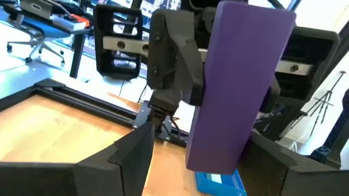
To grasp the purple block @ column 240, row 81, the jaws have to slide right.
